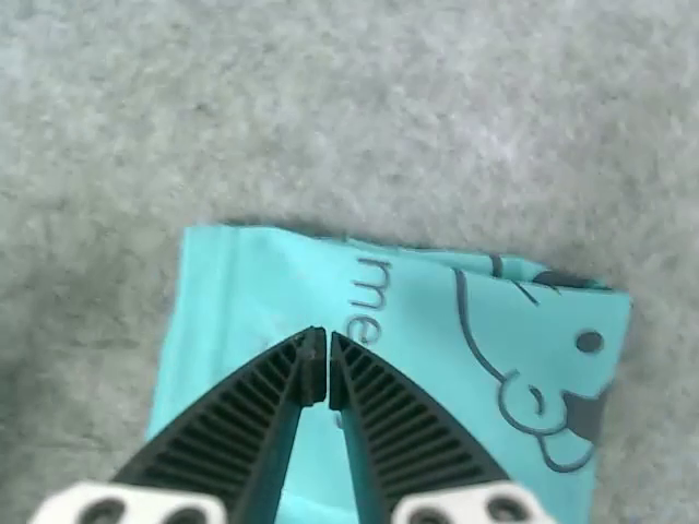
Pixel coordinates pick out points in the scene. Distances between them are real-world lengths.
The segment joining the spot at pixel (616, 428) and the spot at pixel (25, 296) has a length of 25.7 cm.
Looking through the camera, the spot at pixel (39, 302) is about 20.9 cm away.
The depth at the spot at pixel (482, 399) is 19.1 cm.
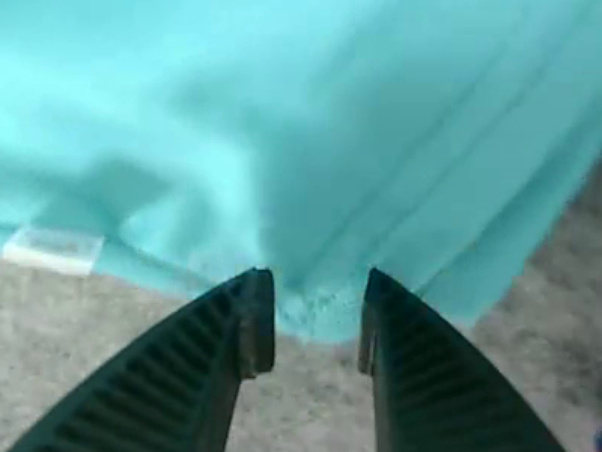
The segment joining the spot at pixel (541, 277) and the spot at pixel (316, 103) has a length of 5.6 cm.
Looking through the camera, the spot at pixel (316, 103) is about 11.6 cm away.
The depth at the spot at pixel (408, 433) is 9.1 cm.
